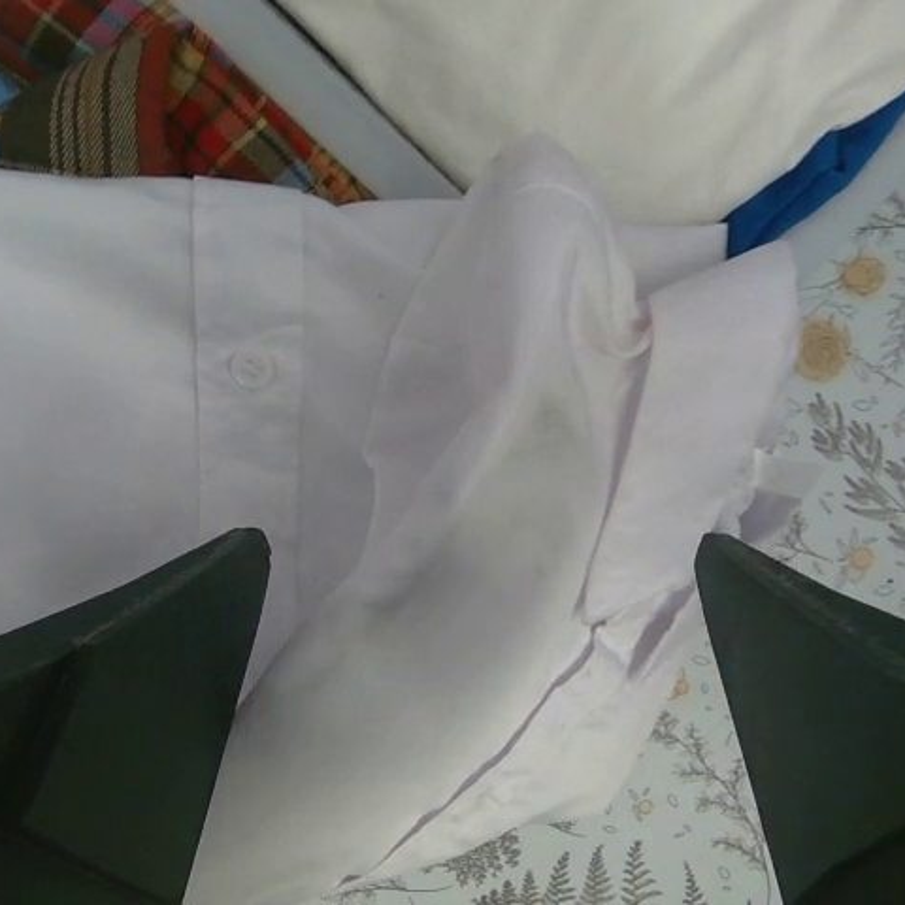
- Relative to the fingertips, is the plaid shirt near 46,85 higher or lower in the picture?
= higher
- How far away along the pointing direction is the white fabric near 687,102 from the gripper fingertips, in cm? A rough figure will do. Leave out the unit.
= 13
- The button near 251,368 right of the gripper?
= no
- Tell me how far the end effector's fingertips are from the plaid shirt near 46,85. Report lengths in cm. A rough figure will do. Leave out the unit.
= 18
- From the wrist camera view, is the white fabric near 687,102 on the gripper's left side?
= no
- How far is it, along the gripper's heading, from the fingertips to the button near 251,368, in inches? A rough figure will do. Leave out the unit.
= 3
